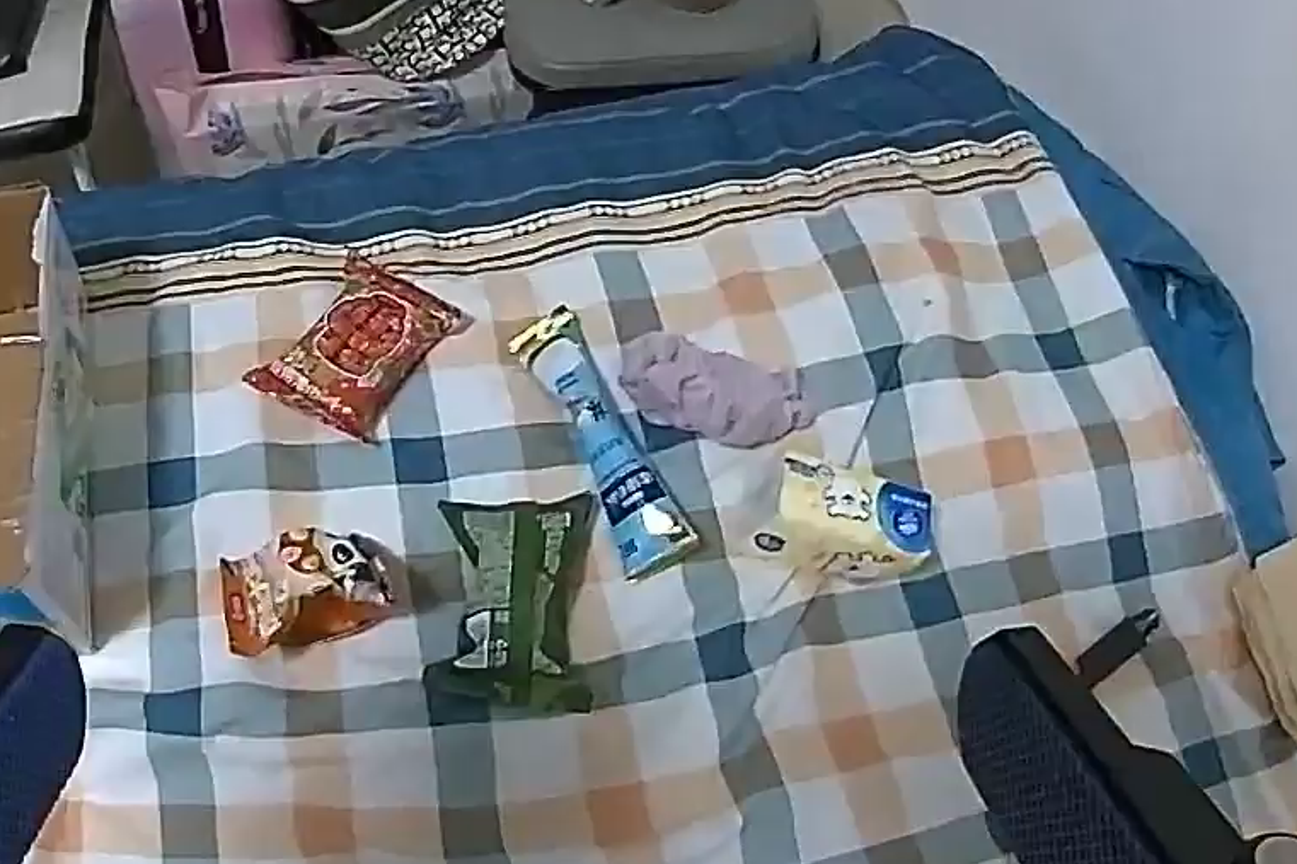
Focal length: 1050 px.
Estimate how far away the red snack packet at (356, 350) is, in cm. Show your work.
Actual size ≈ 9.9 cm
Endpoints: (305, 410), (413, 285)
Size in the image = √((413 − 305)² + (410 − 285)²) = 165 px
Distance from the camera = focal length × actual size / size in the image = 1050 × 9.9 / 165 = 63.0 cm
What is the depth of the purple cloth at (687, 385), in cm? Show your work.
Actual size ≈ 11.3 cm
Endpoints: (620, 363), (806, 425)
Size in the image = √((806 − 620)² + (425 − 363)²) = 196 px
Distance from the camera = focal length × actual size / size in the image = 1050 × 11.3 / 196 = 60.5 cm
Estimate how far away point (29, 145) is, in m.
1.17
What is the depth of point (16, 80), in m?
1.18
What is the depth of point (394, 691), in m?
0.50
